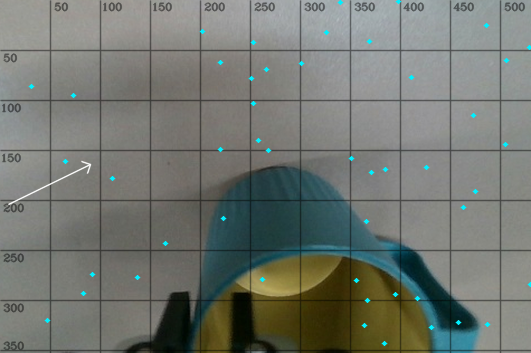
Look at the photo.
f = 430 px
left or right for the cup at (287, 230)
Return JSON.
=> {"estimate": "right"}
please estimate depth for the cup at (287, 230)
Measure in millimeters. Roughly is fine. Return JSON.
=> {"estimate_mm": 145}
